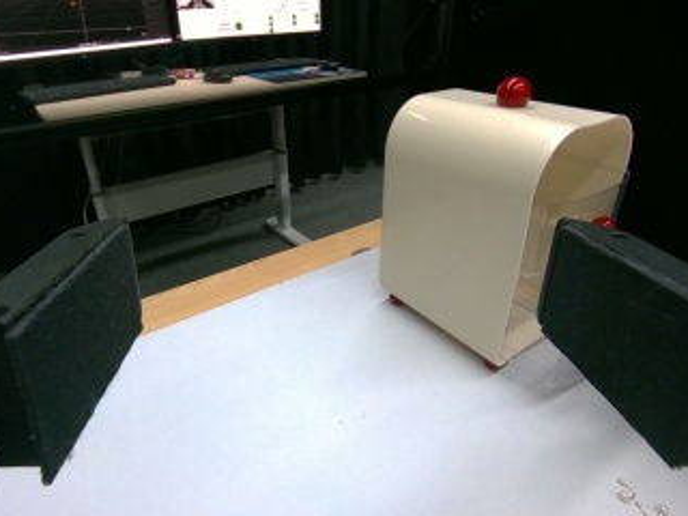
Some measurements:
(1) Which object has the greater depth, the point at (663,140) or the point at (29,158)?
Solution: the point at (29,158)
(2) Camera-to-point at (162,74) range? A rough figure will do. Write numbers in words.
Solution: one hundred forty-eight centimetres
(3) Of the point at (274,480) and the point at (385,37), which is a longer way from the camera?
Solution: the point at (385,37)
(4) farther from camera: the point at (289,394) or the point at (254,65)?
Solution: the point at (254,65)
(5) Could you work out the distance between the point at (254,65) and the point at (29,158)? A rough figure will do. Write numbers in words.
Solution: ninety-two centimetres
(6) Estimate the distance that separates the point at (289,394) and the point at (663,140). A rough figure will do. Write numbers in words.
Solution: eighty-three centimetres
